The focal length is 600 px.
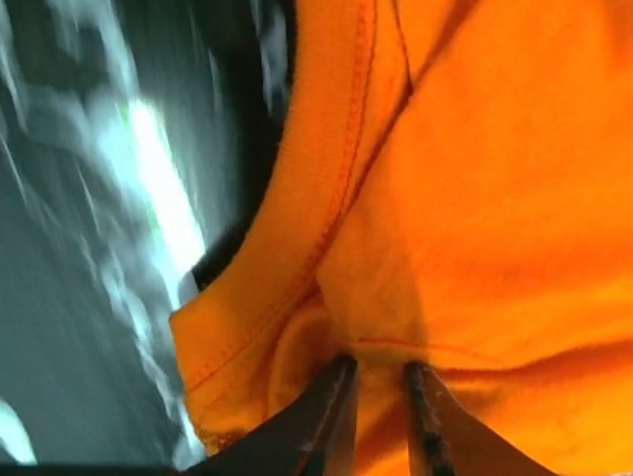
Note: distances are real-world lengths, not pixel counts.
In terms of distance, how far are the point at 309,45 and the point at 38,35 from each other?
4.9cm

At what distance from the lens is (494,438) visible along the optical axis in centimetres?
9.0

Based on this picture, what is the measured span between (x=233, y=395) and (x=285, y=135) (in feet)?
0.202

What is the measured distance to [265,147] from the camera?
127 millimetres

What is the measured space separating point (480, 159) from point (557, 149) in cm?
1.6

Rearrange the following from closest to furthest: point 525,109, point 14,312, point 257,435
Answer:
point 257,435 → point 525,109 → point 14,312

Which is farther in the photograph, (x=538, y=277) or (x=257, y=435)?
(x=538, y=277)

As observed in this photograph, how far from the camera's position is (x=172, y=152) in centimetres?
12.7

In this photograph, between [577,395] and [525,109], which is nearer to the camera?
[525,109]

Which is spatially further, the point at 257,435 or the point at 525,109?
the point at 525,109

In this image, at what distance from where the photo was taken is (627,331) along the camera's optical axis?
5.38 inches

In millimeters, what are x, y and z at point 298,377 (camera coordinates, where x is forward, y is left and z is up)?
(138, 4, -33)

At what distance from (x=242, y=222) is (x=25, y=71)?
0.049 metres

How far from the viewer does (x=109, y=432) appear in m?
0.155

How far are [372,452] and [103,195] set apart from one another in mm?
88

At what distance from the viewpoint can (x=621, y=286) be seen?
5.05 inches

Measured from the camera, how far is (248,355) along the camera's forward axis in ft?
0.444

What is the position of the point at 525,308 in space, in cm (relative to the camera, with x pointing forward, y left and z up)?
(12.9, -4.7, -1.6)

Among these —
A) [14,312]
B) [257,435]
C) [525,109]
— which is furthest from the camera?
[14,312]

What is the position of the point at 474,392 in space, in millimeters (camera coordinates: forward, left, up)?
(142, -39, -38)

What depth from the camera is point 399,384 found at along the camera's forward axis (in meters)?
0.140

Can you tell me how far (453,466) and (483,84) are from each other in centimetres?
7.4

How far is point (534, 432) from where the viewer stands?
146 mm
